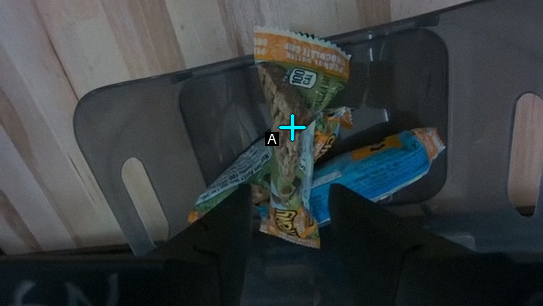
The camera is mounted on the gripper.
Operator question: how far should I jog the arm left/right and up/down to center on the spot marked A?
left 0.000 meters / up 0.022 meters

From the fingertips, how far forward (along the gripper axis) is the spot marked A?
about 0.024 meters

